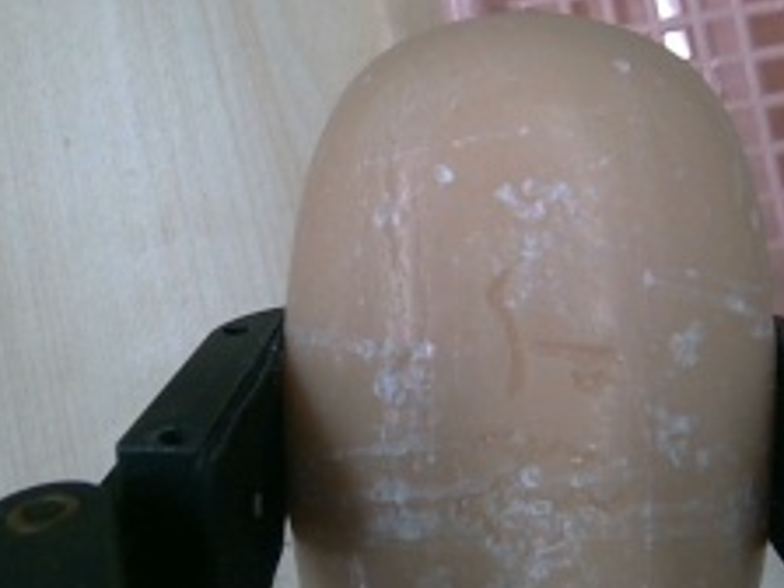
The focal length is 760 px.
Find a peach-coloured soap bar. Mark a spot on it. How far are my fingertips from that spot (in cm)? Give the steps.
Where the fingertips would meet: pixel (503, 348), depth ≈ 11.2 cm
Peach-coloured soap bar: pixel (530, 330), depth ≈ 6.9 cm
Forward = object depth - fingertip depth = 6.9 - 11.2 = -4.3 cm
Right of the fingertips ≈ -0.1 cm
Down from the fingertips ≈ -0.4 cm
Distance = √(forward² + right² + down²) = √((-4.3)² + (-0.1)² + (-0.4)²) = 4.3 cm
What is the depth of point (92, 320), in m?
0.173
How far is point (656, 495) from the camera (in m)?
0.069
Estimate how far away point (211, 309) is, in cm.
17.2
